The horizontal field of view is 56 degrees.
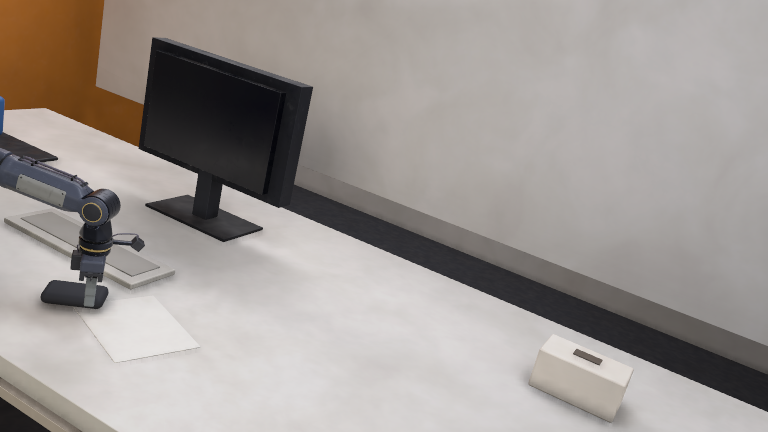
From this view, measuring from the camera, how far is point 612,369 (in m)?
1.789

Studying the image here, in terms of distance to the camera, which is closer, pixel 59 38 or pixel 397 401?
pixel 397 401

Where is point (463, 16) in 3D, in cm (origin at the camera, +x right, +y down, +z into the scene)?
(29.3, -73.5, 266.3)

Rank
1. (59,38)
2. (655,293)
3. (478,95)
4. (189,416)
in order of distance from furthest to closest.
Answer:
(59,38), (478,95), (655,293), (189,416)

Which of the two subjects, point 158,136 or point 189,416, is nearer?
point 189,416

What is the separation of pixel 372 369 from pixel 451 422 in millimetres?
241

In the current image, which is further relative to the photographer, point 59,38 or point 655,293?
point 59,38

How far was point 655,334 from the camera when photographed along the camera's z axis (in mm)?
4318

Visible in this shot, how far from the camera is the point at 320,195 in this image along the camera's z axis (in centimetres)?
536.3

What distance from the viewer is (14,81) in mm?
3420

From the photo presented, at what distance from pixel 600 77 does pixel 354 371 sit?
1.393 m

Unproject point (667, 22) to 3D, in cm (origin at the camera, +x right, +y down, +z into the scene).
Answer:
(92.0, -62.8, 234.4)

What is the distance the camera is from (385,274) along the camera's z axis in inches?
91.01

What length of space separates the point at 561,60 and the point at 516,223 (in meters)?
0.613

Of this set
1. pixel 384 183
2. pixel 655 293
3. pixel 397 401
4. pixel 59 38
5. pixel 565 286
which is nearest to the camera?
pixel 397 401

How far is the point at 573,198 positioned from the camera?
2.590 metres

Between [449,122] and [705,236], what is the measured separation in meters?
0.990

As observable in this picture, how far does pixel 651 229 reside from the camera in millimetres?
2481

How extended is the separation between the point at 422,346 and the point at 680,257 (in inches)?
42.28

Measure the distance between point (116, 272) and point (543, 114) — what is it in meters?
1.539

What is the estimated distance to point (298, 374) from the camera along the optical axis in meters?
1.648

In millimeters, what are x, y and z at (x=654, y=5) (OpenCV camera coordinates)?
(881, -685, 2353)

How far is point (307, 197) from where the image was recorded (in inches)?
206.64
